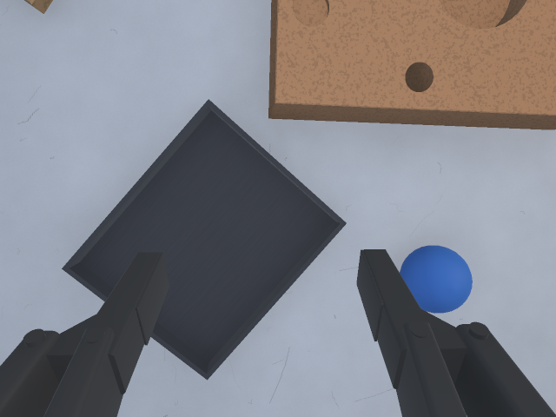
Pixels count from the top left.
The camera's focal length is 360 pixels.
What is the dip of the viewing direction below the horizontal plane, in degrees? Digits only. 82
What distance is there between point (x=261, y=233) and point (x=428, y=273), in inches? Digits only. 4
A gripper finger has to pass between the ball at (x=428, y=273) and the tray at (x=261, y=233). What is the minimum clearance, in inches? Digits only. 2
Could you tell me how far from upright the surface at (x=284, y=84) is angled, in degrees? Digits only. 90
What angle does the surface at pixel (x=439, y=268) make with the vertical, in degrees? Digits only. 52
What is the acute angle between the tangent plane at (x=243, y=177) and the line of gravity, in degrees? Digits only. 90
